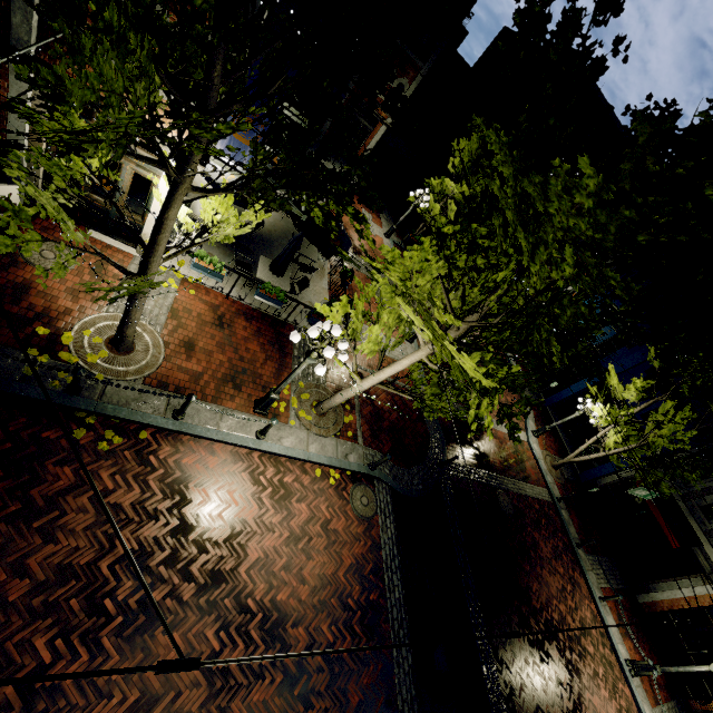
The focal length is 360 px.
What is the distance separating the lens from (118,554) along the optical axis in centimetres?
629

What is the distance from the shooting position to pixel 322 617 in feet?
25.6

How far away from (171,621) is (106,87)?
767 cm

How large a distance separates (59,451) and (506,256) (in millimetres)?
8397

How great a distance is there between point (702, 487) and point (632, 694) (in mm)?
9540

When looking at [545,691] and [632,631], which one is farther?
[632,631]

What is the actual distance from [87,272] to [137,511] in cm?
590

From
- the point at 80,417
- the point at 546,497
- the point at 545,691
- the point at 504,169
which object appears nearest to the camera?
the point at 504,169

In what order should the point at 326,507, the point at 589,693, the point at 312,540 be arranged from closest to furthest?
the point at 312,540
the point at 326,507
the point at 589,693

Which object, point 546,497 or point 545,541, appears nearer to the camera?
point 545,541

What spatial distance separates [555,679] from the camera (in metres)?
11.0

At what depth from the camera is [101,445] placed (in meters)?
7.03

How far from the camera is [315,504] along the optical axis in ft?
30.3

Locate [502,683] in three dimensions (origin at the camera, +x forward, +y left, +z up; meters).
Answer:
(9.74, -4.00, -8.94)

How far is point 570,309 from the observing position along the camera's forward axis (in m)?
4.17

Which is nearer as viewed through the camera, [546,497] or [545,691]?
[545,691]

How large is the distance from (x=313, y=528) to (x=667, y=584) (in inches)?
719

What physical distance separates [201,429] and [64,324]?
12.0 ft

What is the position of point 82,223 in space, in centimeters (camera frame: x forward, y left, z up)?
(931, 714, 348)

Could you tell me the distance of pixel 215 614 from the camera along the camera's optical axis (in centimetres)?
667

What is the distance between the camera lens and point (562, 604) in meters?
13.2

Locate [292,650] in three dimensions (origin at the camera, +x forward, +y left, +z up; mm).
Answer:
(7121, 1280, -5864)

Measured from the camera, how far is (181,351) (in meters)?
9.12
